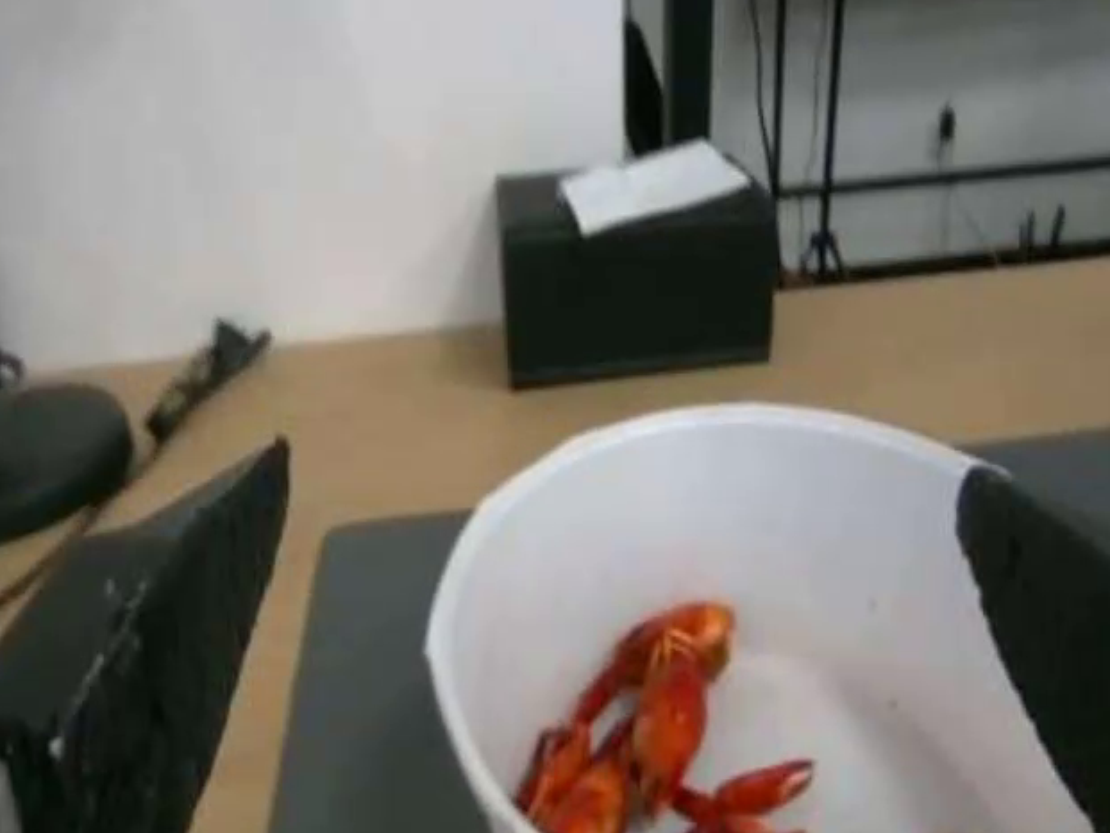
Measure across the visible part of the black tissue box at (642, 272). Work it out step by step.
Real size ≈ 19.6 cm
Opposite edges: (503, 282), (778, 263)
Size in pixels = √((778 − 503)² + (282 − 263)²) = 276 px
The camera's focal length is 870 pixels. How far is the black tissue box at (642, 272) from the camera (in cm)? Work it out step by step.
Depth = focal length × real size / size in pixels = 870 × 19.6 / 276 = 61.8 cm
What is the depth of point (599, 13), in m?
0.676
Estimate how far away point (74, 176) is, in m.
0.673
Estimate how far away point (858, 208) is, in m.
3.127
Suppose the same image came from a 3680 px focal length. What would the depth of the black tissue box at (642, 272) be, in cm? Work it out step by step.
Depth = focal length × real size / size in pixels = 3680 × 19.6 / 276 = 261.3 cm
